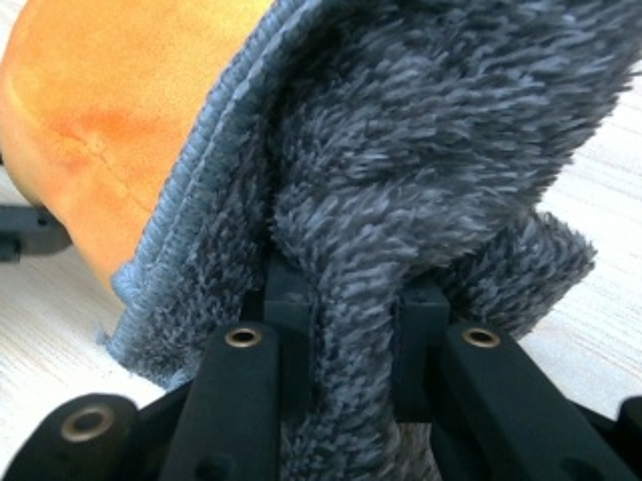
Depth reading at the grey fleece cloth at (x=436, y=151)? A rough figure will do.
3 inches
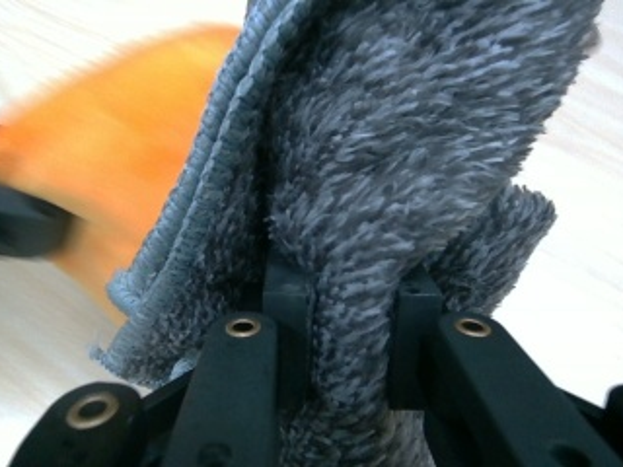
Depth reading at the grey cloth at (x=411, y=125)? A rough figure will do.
3 inches
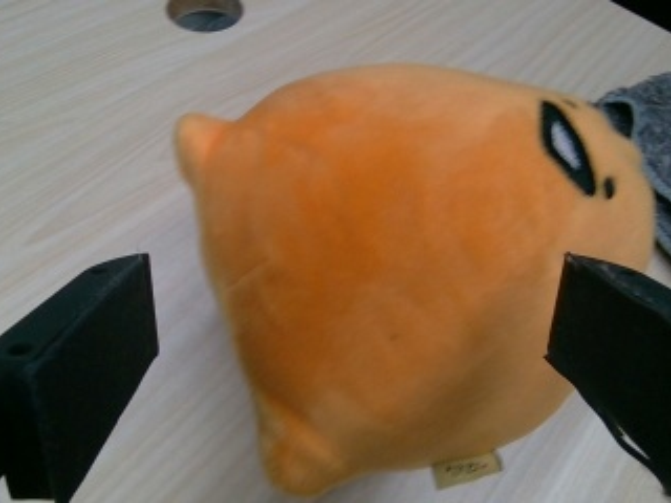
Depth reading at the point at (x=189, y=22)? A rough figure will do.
11 inches
